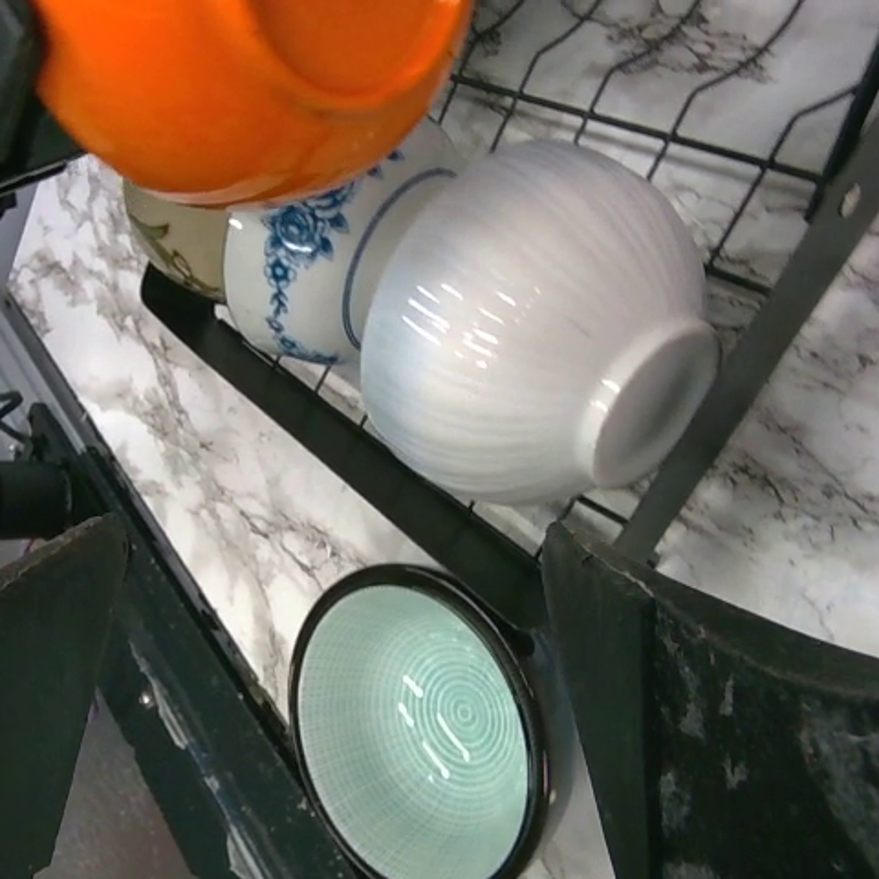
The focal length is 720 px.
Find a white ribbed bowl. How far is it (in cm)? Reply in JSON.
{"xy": [541, 352], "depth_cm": 18.5}
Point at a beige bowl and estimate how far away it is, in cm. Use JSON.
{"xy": [182, 238], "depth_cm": 30.3}
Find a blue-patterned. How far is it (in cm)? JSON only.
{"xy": [304, 227], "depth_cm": 24.5}
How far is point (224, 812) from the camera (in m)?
0.44
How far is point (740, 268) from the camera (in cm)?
25.5
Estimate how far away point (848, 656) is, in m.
0.08
